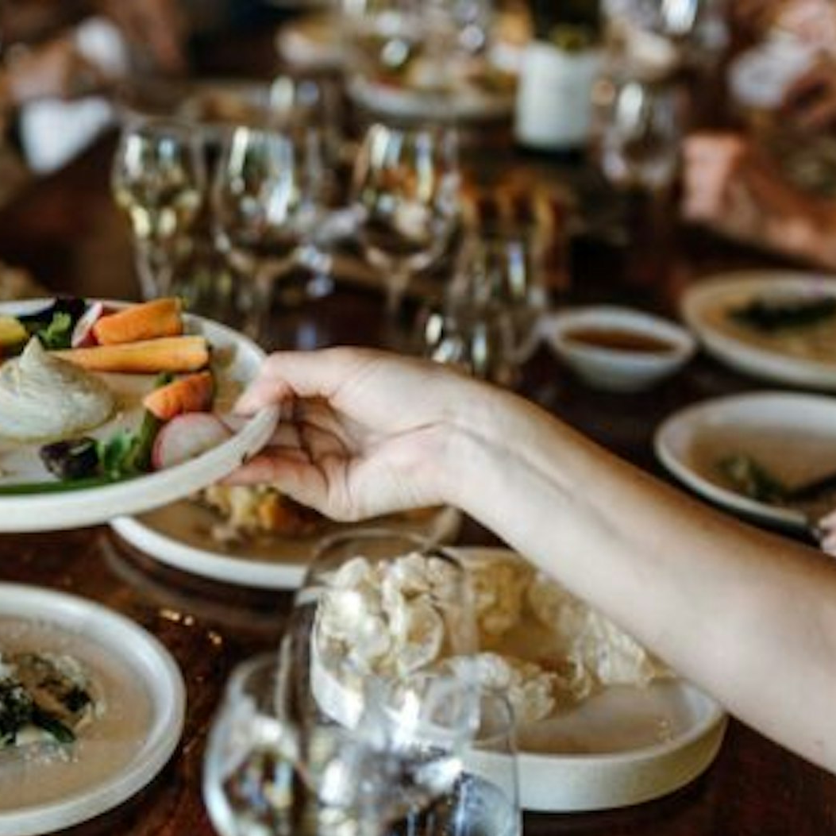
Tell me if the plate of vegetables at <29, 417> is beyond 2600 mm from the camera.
no

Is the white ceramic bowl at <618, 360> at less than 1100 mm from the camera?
no

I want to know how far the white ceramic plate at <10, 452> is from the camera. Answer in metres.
1.192 m

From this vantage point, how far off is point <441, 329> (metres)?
1.570 m

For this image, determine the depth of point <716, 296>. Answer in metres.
1.840 m

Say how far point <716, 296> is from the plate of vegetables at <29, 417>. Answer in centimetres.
80.0 cm

